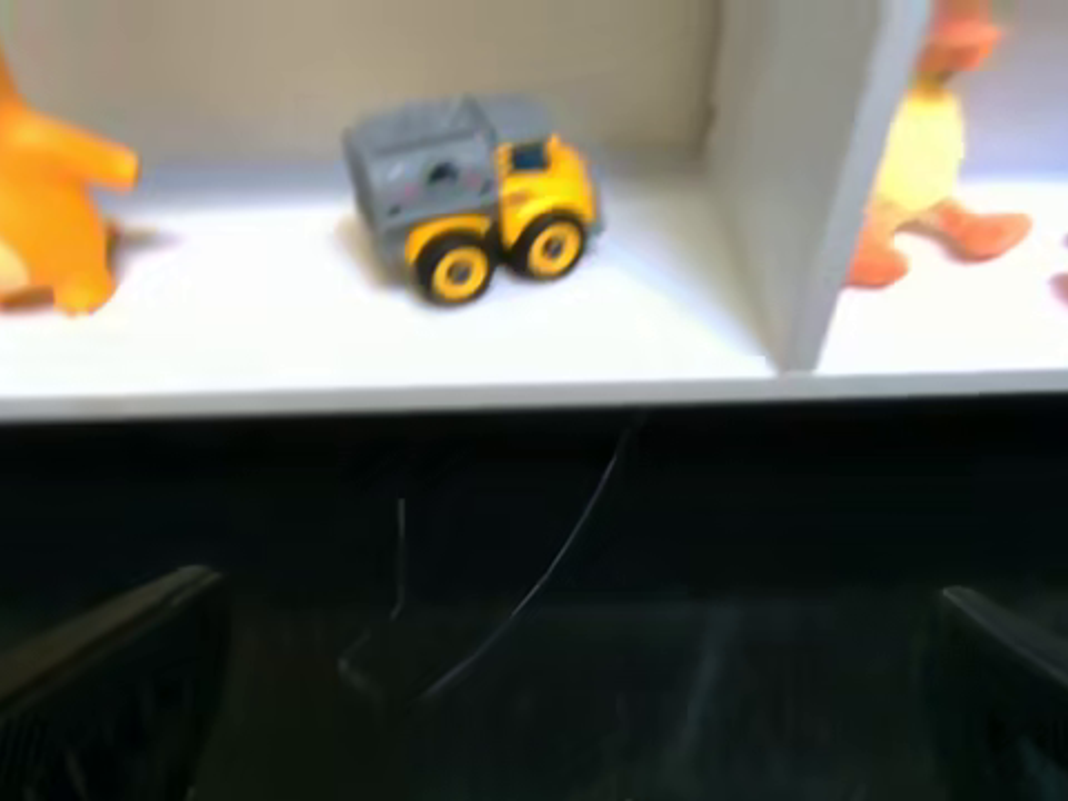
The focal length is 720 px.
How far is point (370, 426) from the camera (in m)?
0.383
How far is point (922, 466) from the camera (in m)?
0.355
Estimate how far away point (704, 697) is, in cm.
27.5
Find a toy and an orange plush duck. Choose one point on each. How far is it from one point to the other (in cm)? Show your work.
Toy: pixel (475, 188), depth: about 28.0 cm
Orange plush duck: pixel (924, 152), depth: about 30.4 cm
Difference across the image: about 19.0 cm
Depth difference = 30.4 - 28.0 = 2.4 cm
Distance = sqrt(difference across the image^2 + depth difference^2) = sqrt(19.0^2 + 2.4^2) = 19.2 cm
